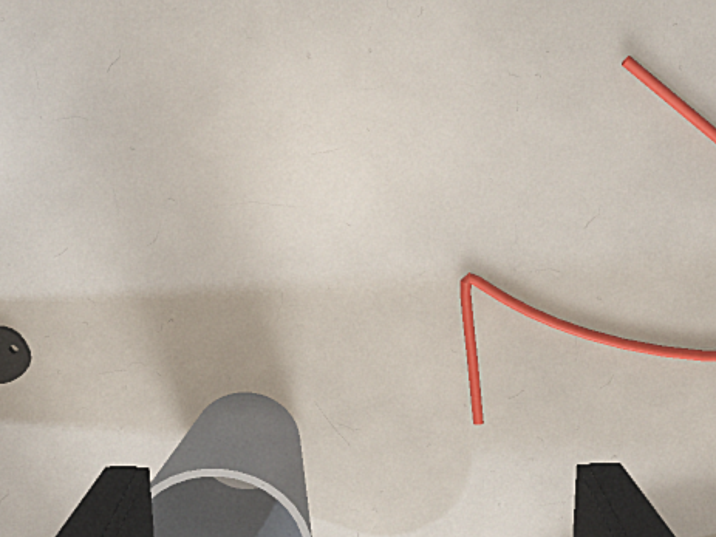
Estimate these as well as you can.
the cup at (232, 519) range from camera:
40 centimeters.
camera-to-point (497, 218) distance:
38 centimeters.
point (412, 441) distance from lens:
41 centimeters.
point-to-point distance point (413, 460)–point (497, 218):
12 centimeters.
depth order point (294, 36) vs point (413, 460) - farther:
Point (413, 460).
point (398, 180) range from camera:
38 centimeters.
point (520, 304) depth from viewpoint:
39 centimeters.
point (177, 429) depth (from camera):
41 centimeters.
